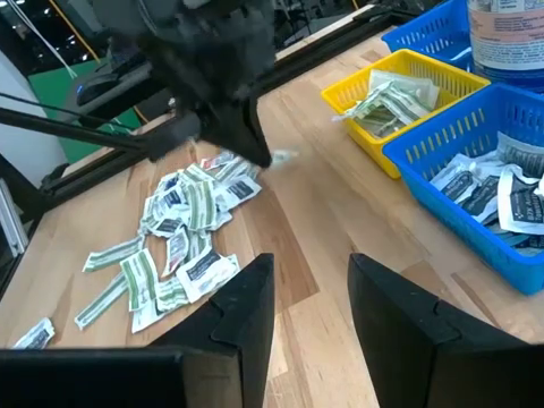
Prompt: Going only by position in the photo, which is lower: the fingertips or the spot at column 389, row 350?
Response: The spot at column 389, row 350.

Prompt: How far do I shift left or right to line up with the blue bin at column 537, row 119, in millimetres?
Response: 181 mm to the right.

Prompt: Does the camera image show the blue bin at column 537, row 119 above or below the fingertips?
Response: Above.

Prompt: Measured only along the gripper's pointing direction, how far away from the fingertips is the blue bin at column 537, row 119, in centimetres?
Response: Approx. 18.0 cm.

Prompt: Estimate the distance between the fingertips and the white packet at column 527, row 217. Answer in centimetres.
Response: Approx. 18.6 cm.

